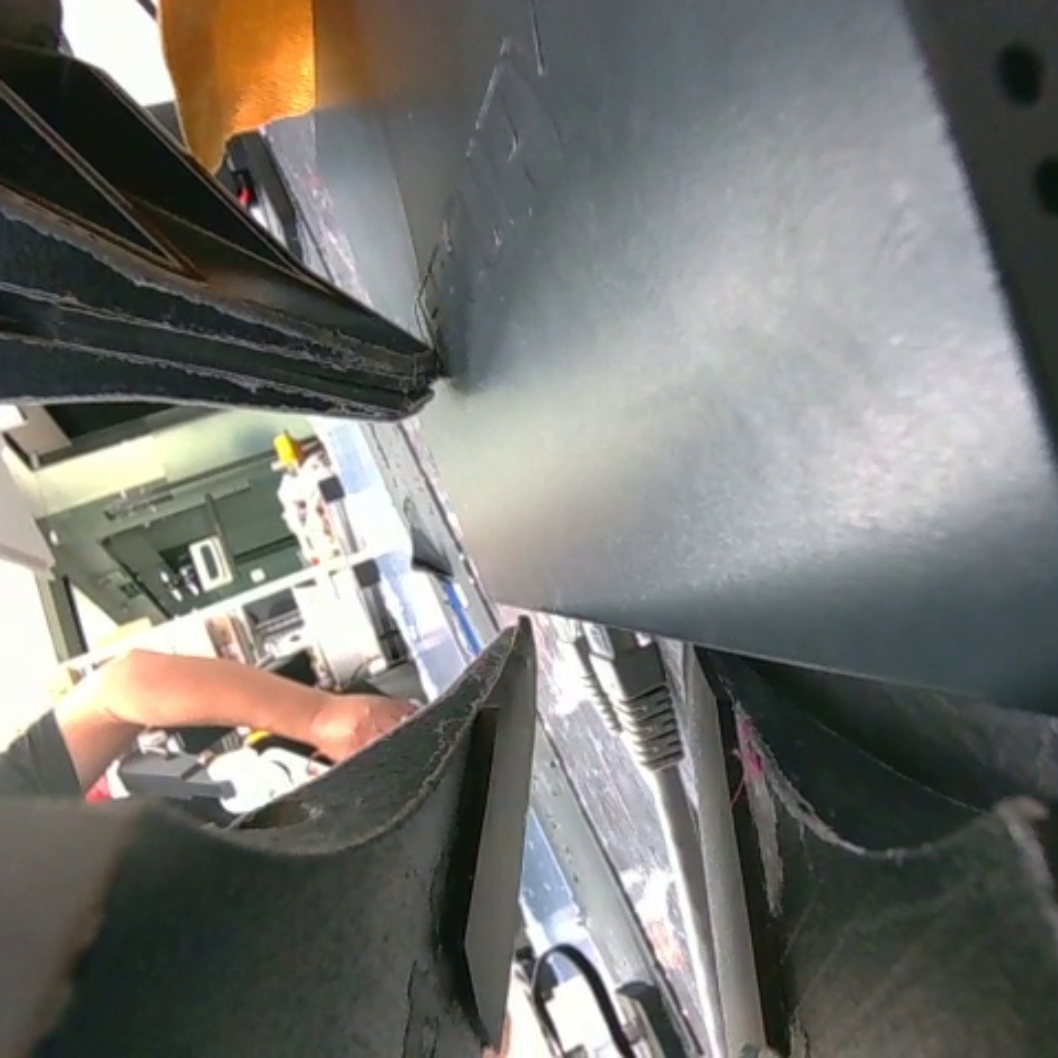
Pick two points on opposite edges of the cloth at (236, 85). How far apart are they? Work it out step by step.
Actual size: about 2.2 cm
Opposite edges: (175, 85), (314, 85)
Size in the image = 314 - 175 = 139 px
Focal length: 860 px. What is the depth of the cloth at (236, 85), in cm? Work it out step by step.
Distance from the camera = focal length * actual size / size in the image = 860 * 2.2 / 139 = 13.6 cm
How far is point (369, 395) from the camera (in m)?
0.136
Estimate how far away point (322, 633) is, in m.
1.101
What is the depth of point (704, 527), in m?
0.076
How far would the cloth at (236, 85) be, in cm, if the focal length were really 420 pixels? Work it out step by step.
Distance from the camera = focal length * actual size / size in the image = 420 * 2.2 / 139 = 6.6 cm
